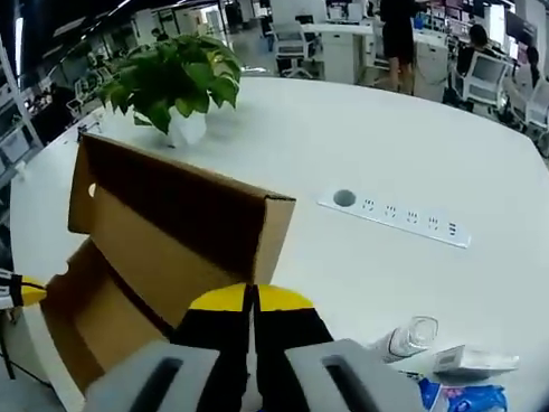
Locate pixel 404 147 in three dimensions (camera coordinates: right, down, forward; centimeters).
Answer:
(31.2, -13.0, 48.7)

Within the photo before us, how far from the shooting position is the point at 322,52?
2453 millimetres

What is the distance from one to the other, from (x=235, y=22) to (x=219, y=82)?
5883mm

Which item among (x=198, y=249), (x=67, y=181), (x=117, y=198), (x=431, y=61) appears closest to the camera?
(x=198, y=249)

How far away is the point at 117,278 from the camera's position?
32.6cm

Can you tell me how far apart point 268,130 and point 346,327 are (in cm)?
49.8

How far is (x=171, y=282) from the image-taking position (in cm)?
17.9

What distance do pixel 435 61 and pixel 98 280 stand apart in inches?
121.52

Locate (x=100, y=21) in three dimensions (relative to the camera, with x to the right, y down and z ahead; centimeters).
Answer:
(-433.8, -458.0, 328.4)

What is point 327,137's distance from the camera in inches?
21.48

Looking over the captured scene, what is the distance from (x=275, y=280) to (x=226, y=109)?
61.6 centimetres

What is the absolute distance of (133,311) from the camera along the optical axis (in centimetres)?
28.7

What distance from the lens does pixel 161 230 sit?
0.192 meters

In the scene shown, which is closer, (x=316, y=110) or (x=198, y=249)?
(x=198, y=249)

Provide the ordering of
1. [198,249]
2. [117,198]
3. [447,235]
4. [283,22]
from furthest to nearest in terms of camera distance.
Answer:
[283,22] → [447,235] → [117,198] → [198,249]

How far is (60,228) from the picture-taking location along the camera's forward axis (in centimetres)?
42.3

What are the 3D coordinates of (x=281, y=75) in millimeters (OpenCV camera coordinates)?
(136, -1941, 3146)

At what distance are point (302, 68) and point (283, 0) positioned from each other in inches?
105.13

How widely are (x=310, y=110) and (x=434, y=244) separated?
51.2cm

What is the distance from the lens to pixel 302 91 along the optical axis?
767 mm

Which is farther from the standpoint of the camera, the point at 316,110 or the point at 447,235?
the point at 316,110

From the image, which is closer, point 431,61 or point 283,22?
point 431,61

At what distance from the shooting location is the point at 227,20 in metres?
4.482
